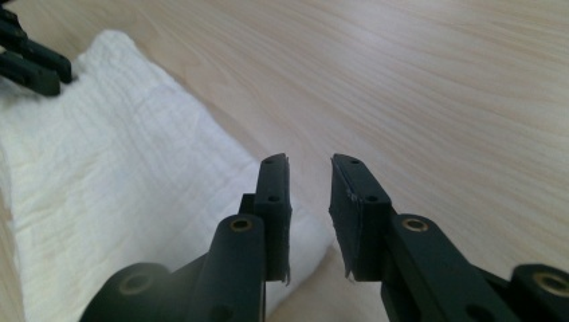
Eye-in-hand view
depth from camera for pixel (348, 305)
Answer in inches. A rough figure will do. About 5 inches.
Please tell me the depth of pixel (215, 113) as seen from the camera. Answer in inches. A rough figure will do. That's 8 inches.
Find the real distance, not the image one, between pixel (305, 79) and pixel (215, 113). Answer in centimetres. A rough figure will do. They're about 7 centimetres apart.
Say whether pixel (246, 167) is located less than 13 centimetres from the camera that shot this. no
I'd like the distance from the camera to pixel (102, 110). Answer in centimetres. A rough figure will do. Roughly 22 centimetres.
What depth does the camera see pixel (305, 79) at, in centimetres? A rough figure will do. Approximately 21 centimetres.
